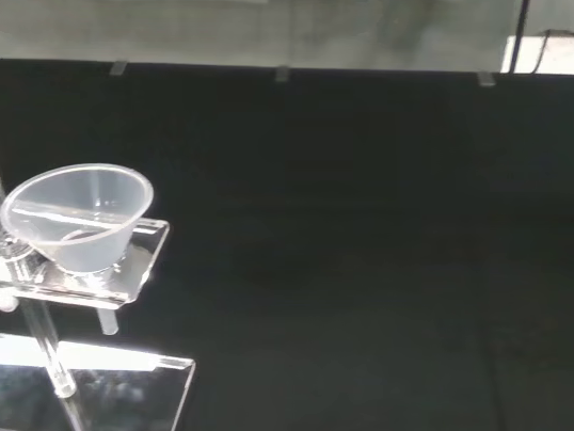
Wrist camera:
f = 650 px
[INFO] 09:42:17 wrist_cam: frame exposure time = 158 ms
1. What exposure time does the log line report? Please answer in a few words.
158 ms
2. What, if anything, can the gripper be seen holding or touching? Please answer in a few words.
Nothing; no gripper is clearly visible.
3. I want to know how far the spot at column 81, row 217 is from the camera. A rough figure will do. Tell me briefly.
Estimated at 42 centimetres.
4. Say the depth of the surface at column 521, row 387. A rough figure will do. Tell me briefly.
Roughly 56 centimetres from the viewpoint.
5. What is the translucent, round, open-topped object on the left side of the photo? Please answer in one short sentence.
It is a translucent plastic bowl or cup.
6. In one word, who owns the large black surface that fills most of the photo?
Unknown
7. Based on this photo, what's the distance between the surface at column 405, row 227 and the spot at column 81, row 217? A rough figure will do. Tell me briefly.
~40 centimetres
